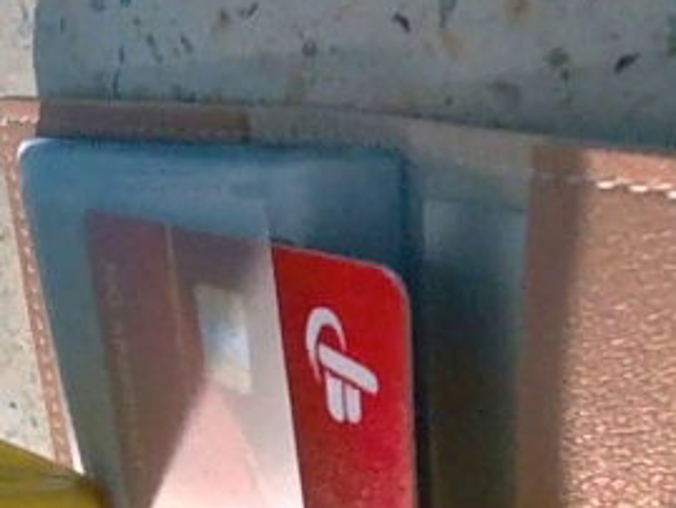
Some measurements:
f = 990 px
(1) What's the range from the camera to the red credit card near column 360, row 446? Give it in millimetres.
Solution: Approx. 94 mm
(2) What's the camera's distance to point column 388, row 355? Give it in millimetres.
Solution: Approx. 88 mm
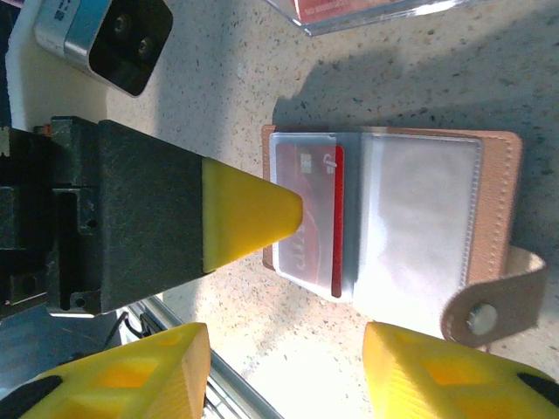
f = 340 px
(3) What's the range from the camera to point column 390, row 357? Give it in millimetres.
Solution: Approx. 71 mm
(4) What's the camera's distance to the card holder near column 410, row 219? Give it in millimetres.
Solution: Approx. 154 mm
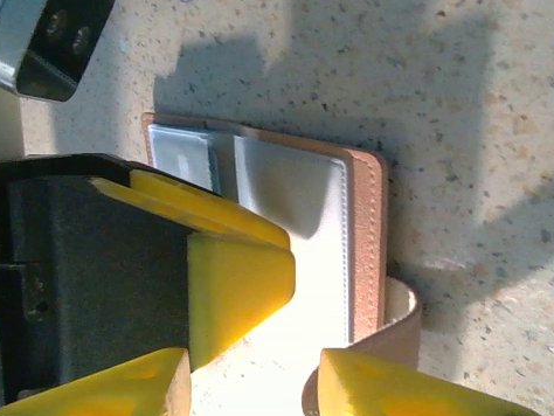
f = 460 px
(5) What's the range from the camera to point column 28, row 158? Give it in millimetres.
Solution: Approx. 127 mm
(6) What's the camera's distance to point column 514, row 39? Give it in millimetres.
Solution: Approx. 106 mm
